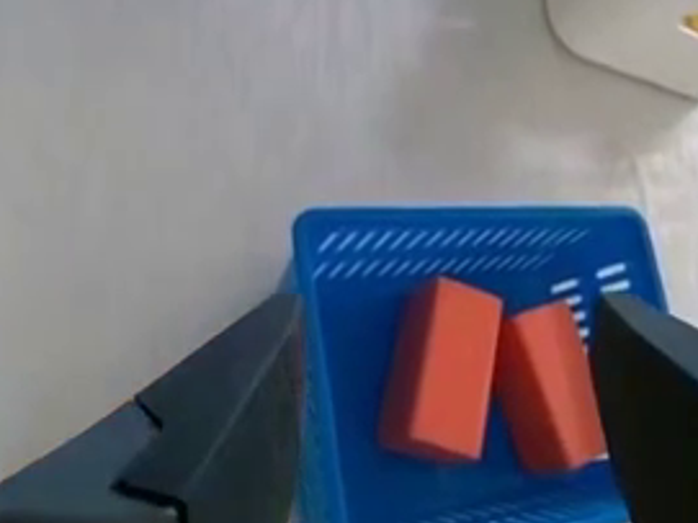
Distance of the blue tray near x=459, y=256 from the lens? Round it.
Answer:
Approx. 32 centimetres.
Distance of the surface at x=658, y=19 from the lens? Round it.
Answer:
Approx. 38 centimetres.
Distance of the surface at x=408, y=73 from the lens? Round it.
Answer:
Approx. 37 centimetres.
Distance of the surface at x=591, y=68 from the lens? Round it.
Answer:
Approx. 42 centimetres.
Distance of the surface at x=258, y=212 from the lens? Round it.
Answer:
Approx. 32 centimetres.
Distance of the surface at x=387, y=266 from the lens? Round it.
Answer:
Approx. 32 centimetres.
